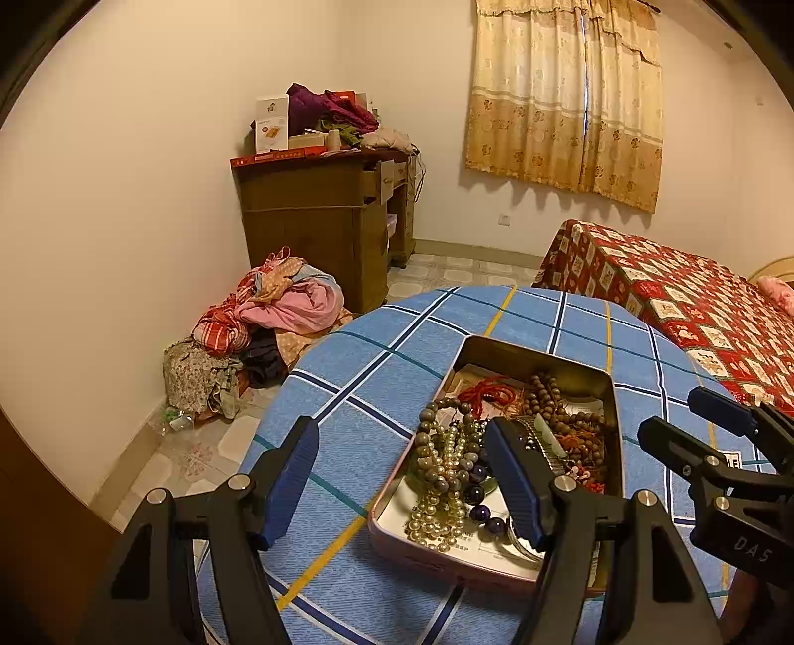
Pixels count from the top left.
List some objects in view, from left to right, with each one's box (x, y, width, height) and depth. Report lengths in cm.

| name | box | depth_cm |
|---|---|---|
| pile of clothes | [163, 248, 190, 170] | 103.8 |
| wooden desk | [233, 150, 183, 163] | 106.1 |
| white box | [255, 94, 34, 60] | 88.4 |
| purple cloth | [287, 84, 92, 52] | 95.3 |
| white box | [289, 133, 37, 16] | 102.4 |
| pearl necklace | [406, 397, 82, 156] | 18.3 |
| red string cord | [458, 376, 59, 43] | 26.7 |

